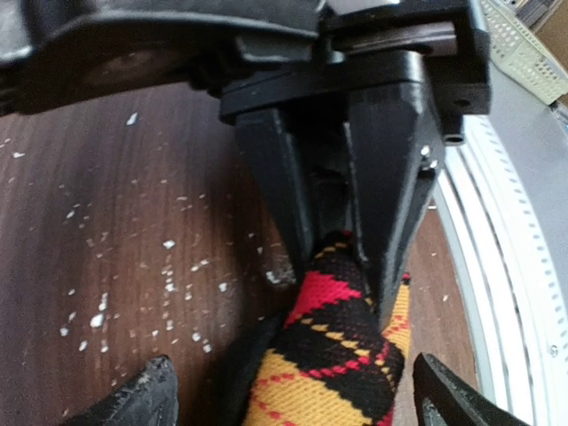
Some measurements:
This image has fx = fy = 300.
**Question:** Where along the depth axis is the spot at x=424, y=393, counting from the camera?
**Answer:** About 74 mm from the camera.

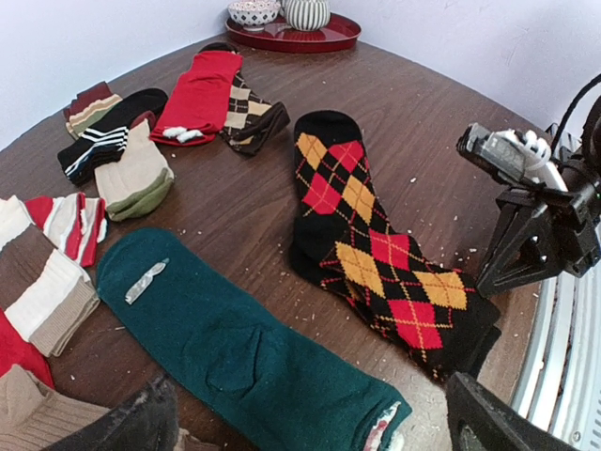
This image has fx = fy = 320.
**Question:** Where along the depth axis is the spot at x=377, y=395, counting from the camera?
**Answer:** About 186 mm from the camera.

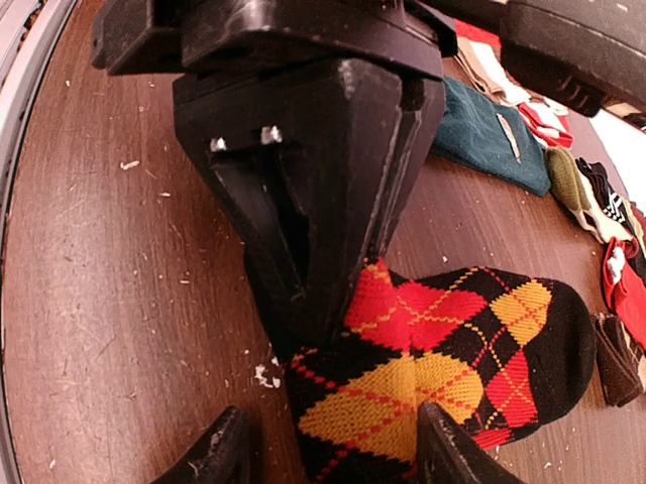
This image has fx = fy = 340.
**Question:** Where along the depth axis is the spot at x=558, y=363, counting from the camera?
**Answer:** About 137 mm from the camera.

